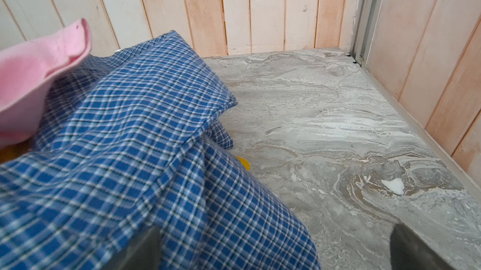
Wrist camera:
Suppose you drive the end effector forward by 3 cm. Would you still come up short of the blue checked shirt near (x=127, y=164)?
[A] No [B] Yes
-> A
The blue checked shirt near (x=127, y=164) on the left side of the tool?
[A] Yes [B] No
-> A
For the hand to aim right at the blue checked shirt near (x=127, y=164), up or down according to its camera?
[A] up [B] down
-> A
